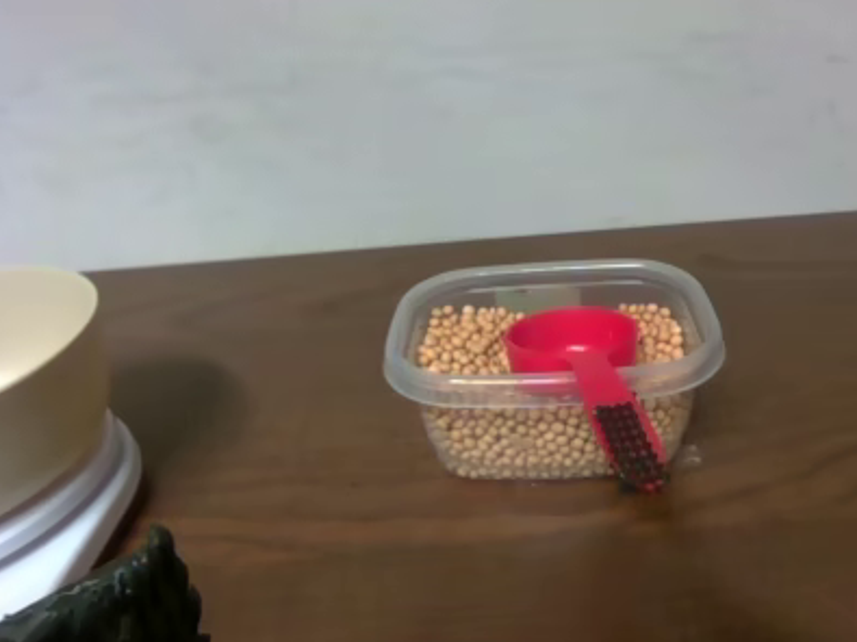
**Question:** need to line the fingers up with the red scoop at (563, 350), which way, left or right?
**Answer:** right

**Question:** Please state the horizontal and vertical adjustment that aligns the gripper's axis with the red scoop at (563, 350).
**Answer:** 0.016 m right, 0.067 m down

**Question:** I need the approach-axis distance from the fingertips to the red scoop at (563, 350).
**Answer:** roughly 0.226 m

